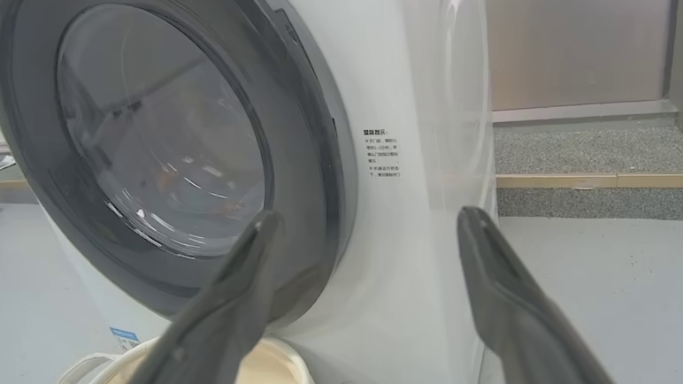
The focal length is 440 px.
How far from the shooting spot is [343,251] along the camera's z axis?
0.440 meters

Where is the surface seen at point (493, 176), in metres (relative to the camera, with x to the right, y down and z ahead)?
(0.284, -0.029, 0.801)

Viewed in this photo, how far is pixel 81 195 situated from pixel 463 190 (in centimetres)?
49.5

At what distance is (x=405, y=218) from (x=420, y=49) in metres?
0.159

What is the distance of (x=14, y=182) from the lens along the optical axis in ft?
6.052

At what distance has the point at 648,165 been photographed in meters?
0.950

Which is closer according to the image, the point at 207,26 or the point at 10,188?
the point at 207,26

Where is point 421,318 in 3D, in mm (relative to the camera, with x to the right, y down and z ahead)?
(86, 136, 474)

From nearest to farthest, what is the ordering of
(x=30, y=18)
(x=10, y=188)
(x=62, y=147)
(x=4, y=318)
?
(x=30, y=18) → (x=62, y=147) → (x=4, y=318) → (x=10, y=188)

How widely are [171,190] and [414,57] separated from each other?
15.81 inches

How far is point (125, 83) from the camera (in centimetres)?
51.4

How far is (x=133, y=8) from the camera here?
1.395 ft

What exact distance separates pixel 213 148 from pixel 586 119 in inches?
41.51

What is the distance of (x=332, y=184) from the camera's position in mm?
389

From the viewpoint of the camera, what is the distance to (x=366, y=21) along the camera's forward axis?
0.346 m

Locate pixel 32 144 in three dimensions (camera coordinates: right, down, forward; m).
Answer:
(-0.394, -0.061, 0.570)

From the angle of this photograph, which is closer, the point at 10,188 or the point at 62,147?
the point at 62,147

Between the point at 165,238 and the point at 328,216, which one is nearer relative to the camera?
the point at 328,216

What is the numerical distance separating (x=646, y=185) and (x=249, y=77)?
3.090 feet

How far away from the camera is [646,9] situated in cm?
102.0

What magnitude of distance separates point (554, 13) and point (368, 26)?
0.998 metres

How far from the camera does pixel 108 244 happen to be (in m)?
0.590

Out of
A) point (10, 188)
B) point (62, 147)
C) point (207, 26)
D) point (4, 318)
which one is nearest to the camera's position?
point (207, 26)
